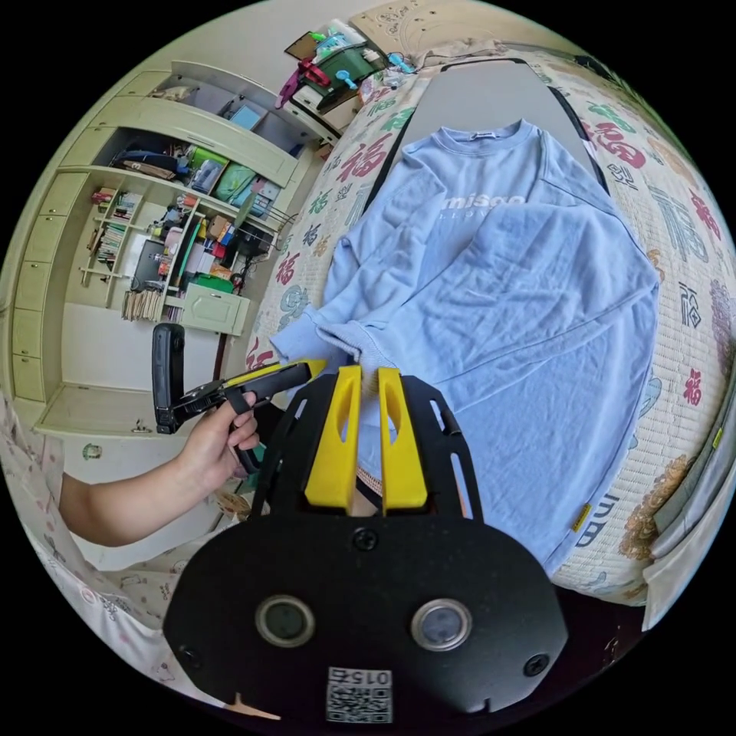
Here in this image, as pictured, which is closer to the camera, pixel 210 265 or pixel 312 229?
pixel 312 229

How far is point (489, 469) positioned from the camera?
297 millimetres

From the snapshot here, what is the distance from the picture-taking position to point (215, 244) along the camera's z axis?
211.4 centimetres

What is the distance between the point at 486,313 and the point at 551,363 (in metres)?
0.134

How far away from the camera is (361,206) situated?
1.766 ft

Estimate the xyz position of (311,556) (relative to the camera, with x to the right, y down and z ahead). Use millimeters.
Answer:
(-14, 45, 41)

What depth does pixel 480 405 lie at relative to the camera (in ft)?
1.045

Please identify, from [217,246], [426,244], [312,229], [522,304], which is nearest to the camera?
[522,304]

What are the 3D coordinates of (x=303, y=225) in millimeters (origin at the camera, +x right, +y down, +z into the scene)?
(-278, -633, 757)

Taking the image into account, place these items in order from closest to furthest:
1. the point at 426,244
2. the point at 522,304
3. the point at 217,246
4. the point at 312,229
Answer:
the point at 522,304, the point at 426,244, the point at 312,229, the point at 217,246

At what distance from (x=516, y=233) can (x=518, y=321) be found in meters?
0.172

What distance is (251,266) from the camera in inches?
105.80

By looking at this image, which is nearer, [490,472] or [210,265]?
[490,472]

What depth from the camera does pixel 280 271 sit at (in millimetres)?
806

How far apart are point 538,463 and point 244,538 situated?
0.372m

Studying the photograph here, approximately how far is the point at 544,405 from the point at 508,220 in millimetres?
334

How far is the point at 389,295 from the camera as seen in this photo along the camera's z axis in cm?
42.0

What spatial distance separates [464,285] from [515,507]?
0.392 m

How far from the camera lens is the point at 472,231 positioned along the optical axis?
1.090 ft

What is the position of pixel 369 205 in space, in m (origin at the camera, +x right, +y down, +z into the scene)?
(0.002, -0.479, 0.497)

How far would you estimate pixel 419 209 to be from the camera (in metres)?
0.402

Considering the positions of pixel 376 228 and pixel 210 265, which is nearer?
pixel 376 228

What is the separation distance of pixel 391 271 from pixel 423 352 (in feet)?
0.626
